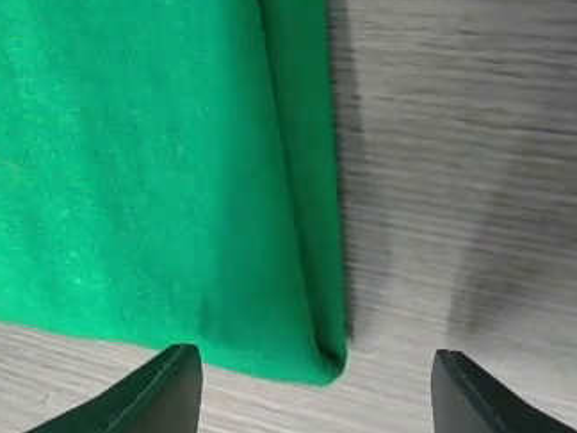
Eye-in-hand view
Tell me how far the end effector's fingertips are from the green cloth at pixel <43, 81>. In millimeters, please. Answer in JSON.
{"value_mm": 79}

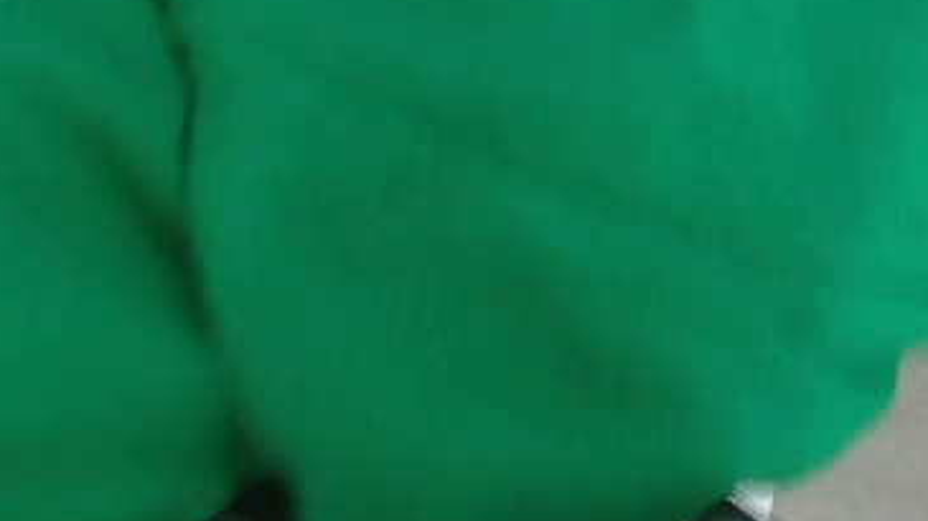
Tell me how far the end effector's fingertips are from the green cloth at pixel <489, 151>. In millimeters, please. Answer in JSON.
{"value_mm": 50}

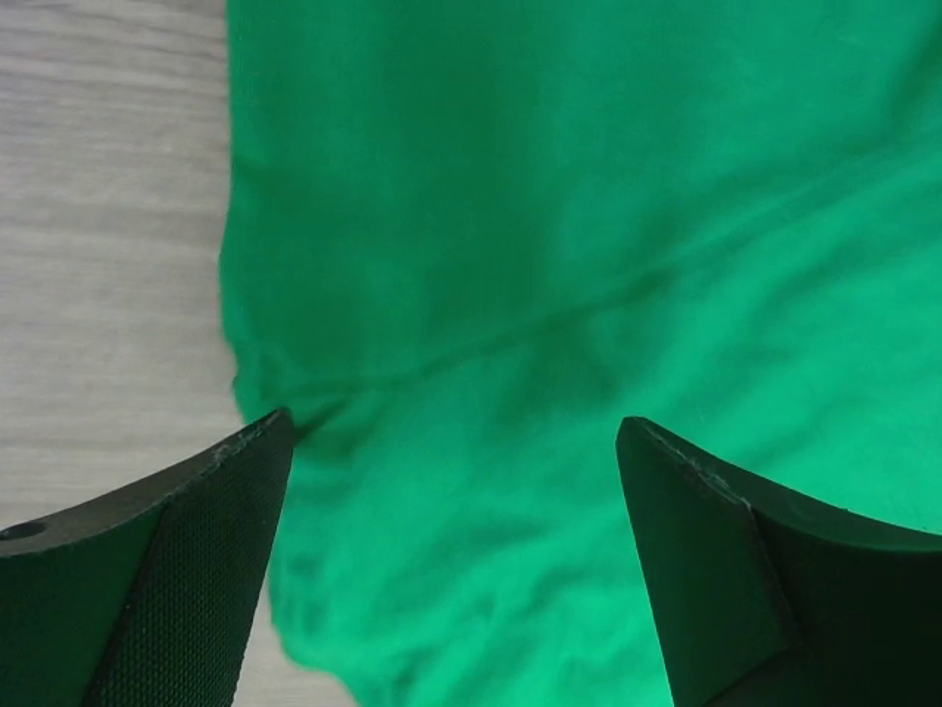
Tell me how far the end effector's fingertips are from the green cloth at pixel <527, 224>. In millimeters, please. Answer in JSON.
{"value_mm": 54}

